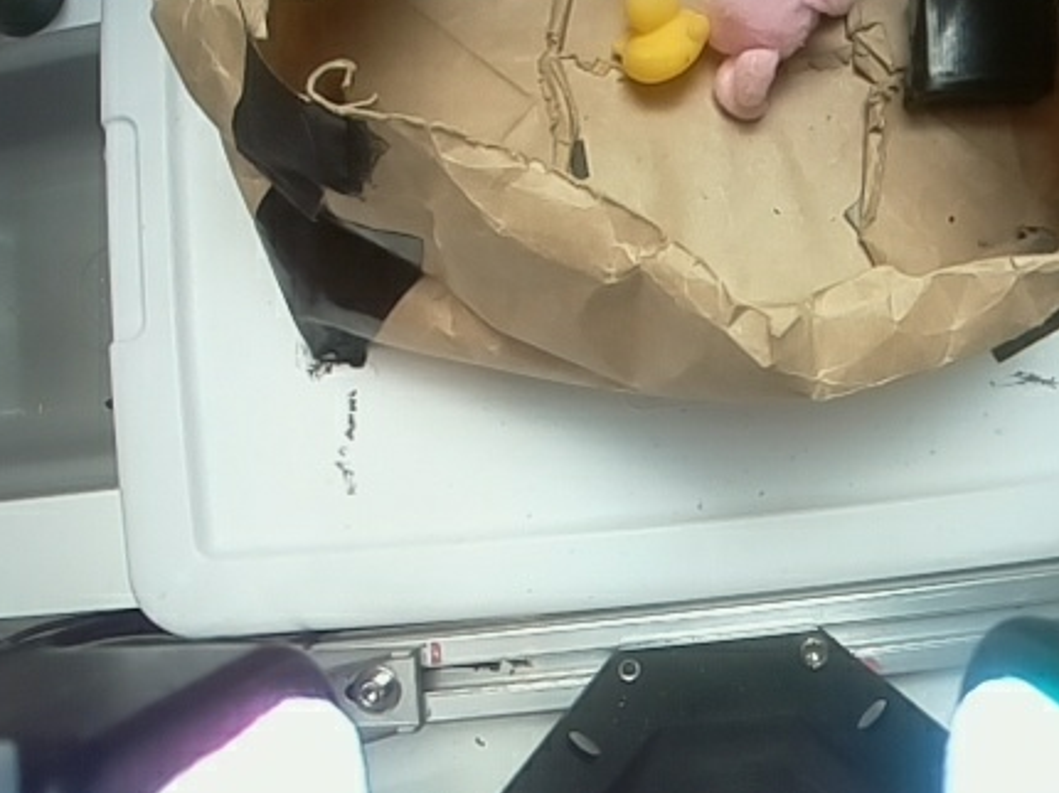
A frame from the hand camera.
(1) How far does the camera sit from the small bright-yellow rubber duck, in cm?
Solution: roughly 27.0 cm
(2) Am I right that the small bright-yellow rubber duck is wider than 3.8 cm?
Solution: nope
